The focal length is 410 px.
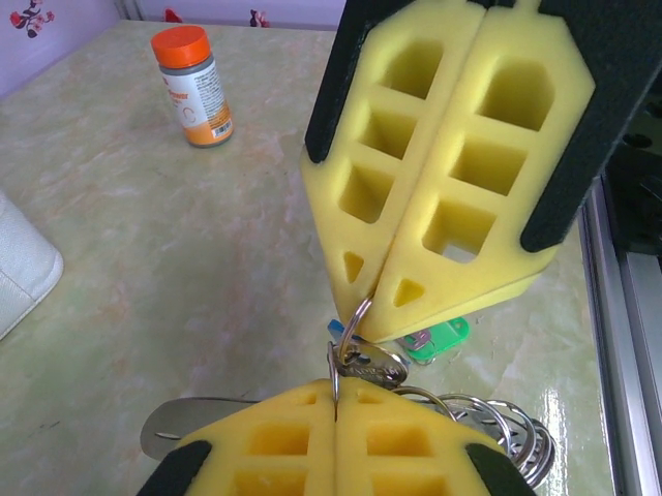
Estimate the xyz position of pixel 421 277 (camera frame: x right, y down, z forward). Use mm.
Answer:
(16, 5, 74)

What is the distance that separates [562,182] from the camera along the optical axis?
0.06 m

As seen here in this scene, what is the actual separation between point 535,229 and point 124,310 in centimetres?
31.8

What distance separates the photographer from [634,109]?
57 millimetres

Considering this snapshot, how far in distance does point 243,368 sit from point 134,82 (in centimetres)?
46.7

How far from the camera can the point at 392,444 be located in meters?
0.07

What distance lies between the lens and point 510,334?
0.918 feet

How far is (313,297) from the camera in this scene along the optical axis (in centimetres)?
31.0

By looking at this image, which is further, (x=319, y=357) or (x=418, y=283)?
(x=319, y=357)

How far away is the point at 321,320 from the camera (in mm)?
297

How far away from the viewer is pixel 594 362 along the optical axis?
0.864ft

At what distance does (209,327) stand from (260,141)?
22.9 centimetres

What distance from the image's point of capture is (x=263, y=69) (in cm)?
55.2

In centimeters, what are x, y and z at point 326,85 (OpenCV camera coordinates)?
(-0.1, -3.2, 7.9)

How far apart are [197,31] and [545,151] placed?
0.40 meters

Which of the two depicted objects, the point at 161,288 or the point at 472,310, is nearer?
the point at 472,310

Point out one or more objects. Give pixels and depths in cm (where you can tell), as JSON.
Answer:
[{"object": "thin silver wire keyring", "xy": [355, 317]}, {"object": "green-tagged key", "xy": [440, 339], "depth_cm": 27.6}, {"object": "small silver key", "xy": [370, 362]}]

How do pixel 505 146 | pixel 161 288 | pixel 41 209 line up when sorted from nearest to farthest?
pixel 505 146, pixel 161 288, pixel 41 209
